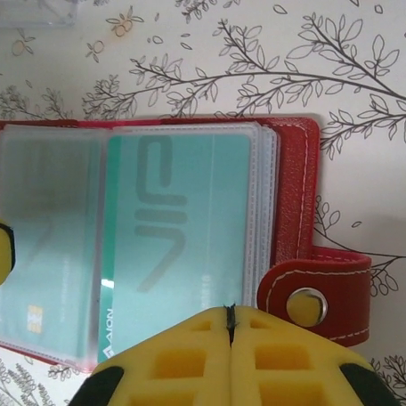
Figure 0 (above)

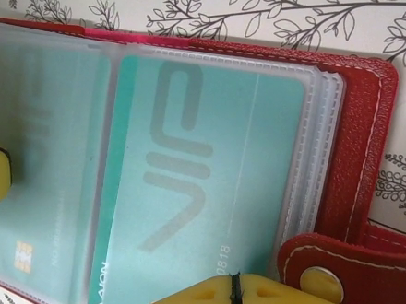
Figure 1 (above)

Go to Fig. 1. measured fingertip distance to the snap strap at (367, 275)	3.5 cm
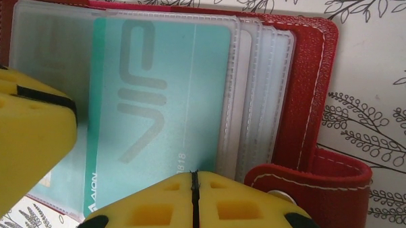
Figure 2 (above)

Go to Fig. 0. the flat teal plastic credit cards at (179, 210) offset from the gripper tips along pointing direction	3.7 cm
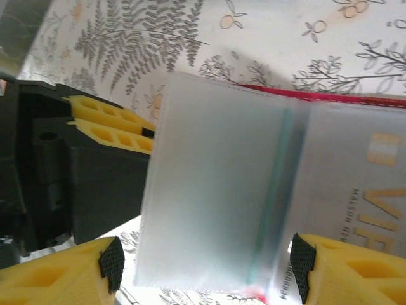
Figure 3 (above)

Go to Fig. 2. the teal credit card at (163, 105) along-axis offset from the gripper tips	1.3 cm
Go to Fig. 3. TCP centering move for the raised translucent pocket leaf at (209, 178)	right 0.1 cm, up 1.8 cm
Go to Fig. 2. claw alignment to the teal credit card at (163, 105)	left 1.1 cm, up 2.5 cm
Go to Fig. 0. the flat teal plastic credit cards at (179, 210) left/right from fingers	left 1.7 cm
